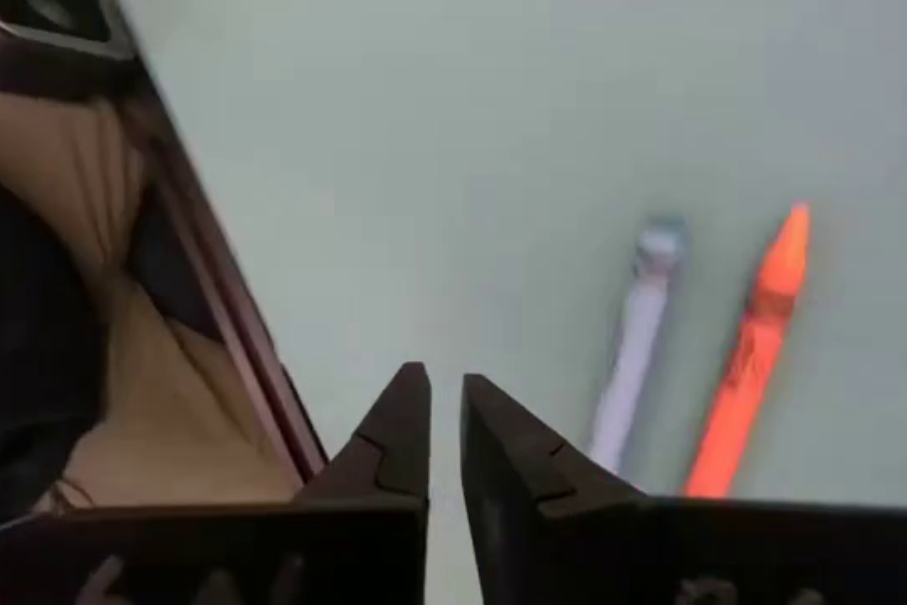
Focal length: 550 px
Q: Would turning the camera left swing it toward or away from the orange crayon located at 744,357?
A: away from
Q: To close the sideways distance to the orange crayon located at 744,357, should the arm shift left or right as seen by the wrist camera?
A: right
Q: Turning the photo 90 degrees so its left edge becomes the bottom, would the blue-grey crayon located at 629,350 be above or below the gripper?
A: above
